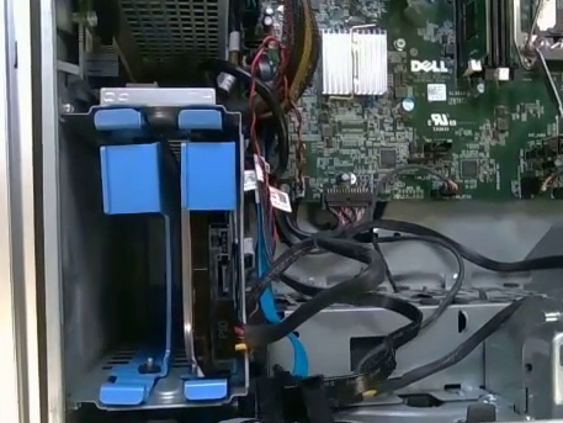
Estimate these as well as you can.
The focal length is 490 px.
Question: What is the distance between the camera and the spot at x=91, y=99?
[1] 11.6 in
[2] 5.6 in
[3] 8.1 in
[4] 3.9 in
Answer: [3] 8.1 in

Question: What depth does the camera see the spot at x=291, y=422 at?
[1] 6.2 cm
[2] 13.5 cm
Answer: [2] 13.5 cm

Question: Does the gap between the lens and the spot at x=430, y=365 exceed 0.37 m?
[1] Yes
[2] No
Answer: [2] No

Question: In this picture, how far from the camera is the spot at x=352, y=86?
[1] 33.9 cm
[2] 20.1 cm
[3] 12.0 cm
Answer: [1] 33.9 cm

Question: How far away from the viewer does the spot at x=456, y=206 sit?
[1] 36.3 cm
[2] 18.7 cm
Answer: [1] 36.3 cm

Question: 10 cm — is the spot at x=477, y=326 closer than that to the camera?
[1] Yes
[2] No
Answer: [2] No

